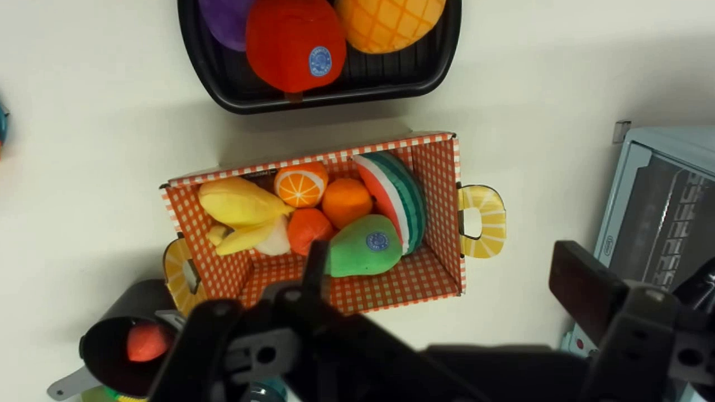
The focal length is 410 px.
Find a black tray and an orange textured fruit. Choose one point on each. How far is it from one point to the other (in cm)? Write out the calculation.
Black tray: pixel (400, 74), depth ≈ 42.1 cm
Orange textured fruit: pixel (301, 180), depth ≈ 41.5 cm
Offset in the image plane ≈ 14.9 cm
Depth offset = 42.1 - 41.5 = 0.6 cm
Straight-line distance = sqrt(offset in the image plane^2 + depth offset^2) = sqrt(14.9^2 + 0.6^2) = 14.9 cm
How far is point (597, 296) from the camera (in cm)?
12.7
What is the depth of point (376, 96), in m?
0.408
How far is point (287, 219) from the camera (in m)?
0.440
